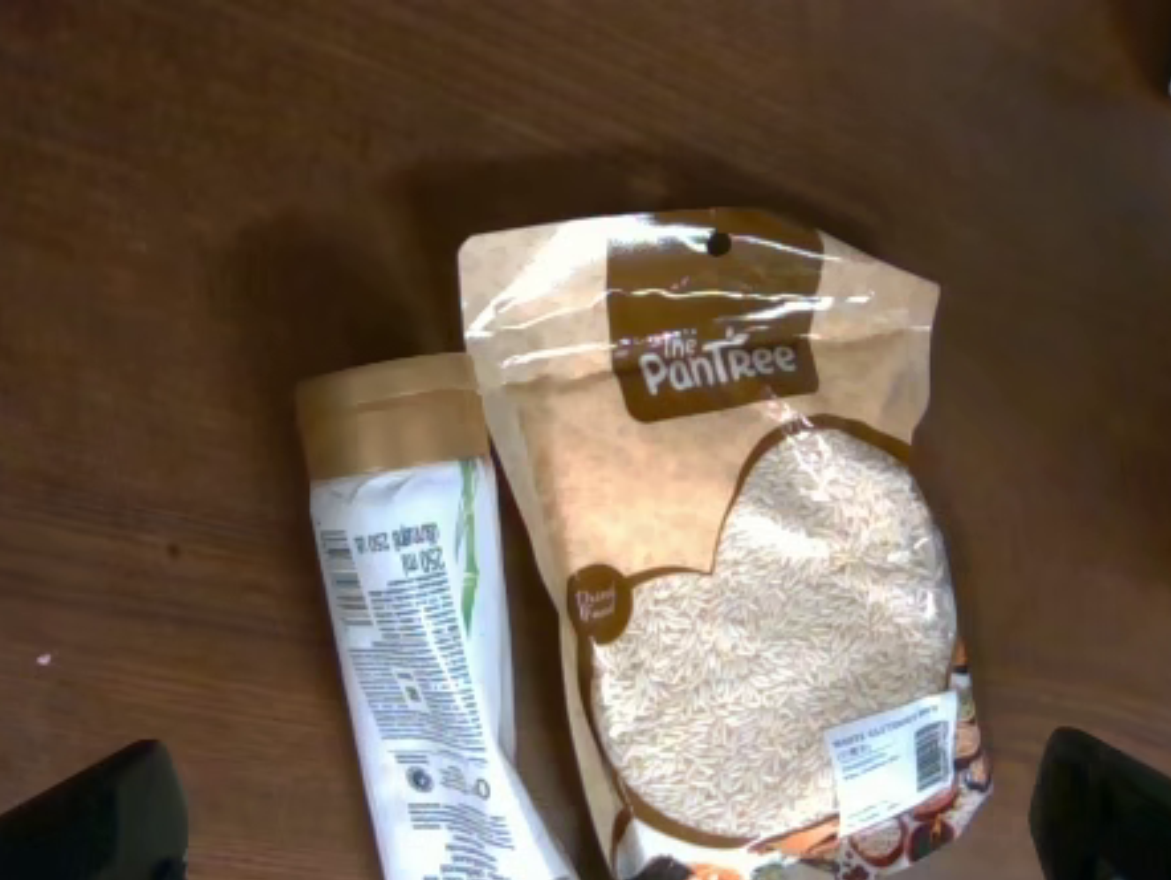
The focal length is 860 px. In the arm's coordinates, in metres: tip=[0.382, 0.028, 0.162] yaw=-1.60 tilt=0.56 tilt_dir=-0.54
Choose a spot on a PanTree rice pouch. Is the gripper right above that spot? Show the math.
PanTree rice pouch: at (698, 343)
Where the gripper would land: (463, 625)
Offset right in the picture ≈ 0.077 m
Offset up in the picture ≈ 0.081 m
Picture right, in the arm's axes = (cos(yaw), sin(yaw)) = (cos(-1.60), sin(-1.60)) = (-0.029, -1.000)
Picture up, in the arm's axes = (-sin(yaw), cos(yaw)) = (1.000, -0.029)
Move = offset right * picture right + offset up * picture up = 0.077 * (-0.029, -1.000) + 0.081 * (1.000, -0.029) = (0.079, -0.079) m
Target = tip + move = (0.382, 0.028) + (0.079, -0.079) = (0.461, -0.051) m
Length of the move = sqrt(0.079^2 + (-0.079)^2) = 0.112 m
Lined up (within 0.02 m)? 0.112 >= 0.02, so no
